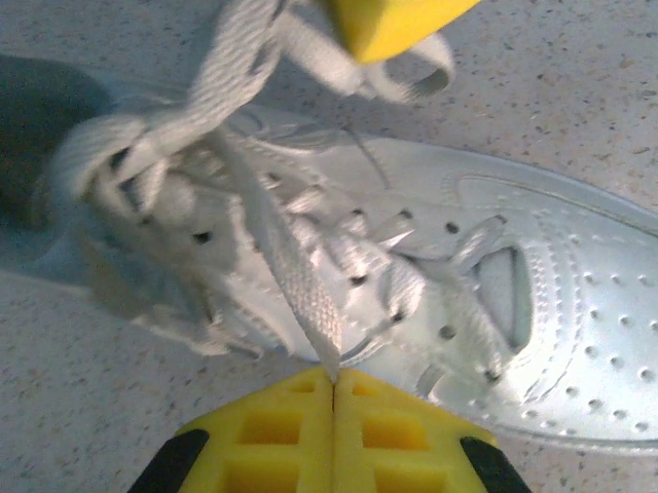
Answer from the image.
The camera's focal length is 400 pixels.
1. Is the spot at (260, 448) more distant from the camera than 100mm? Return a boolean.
False
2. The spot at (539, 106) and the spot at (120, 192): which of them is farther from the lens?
The spot at (539, 106)
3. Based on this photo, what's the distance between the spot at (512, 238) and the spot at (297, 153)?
Roughly 63mm
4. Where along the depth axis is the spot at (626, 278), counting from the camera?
Roughly 105mm
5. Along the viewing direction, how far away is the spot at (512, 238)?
Roughly 105mm
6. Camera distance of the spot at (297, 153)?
Roughly 114mm
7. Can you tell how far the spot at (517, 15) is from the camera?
Roughly 189mm
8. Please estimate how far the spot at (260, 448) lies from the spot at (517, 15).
Roughly 216mm
